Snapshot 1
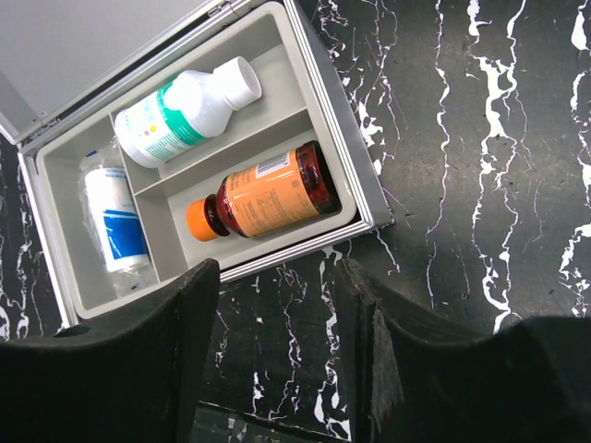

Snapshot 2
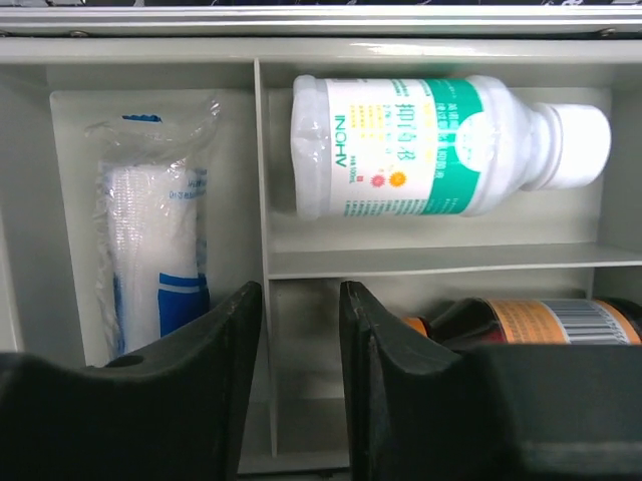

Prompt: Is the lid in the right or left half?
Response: right

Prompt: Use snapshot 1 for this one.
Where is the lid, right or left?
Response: left

